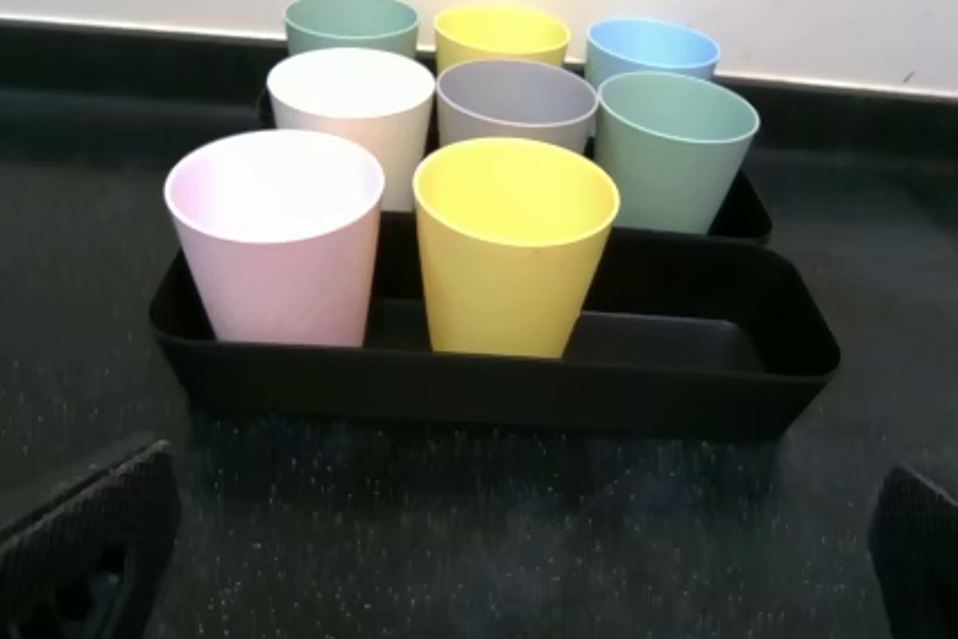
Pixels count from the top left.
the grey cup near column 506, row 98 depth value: 37.3 centimeters
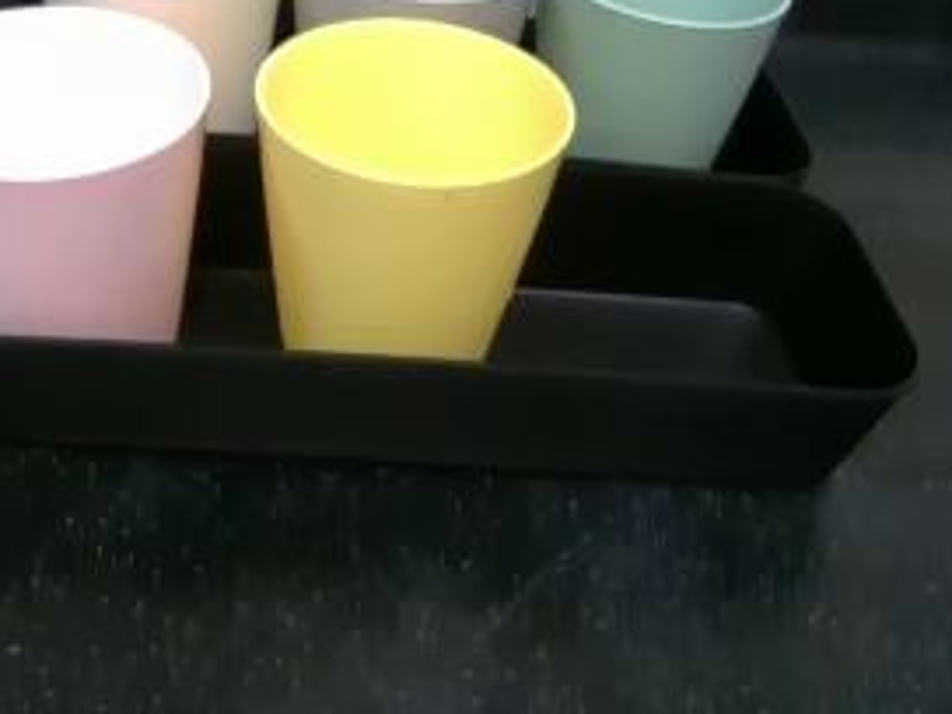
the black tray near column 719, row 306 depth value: 35.5 centimeters
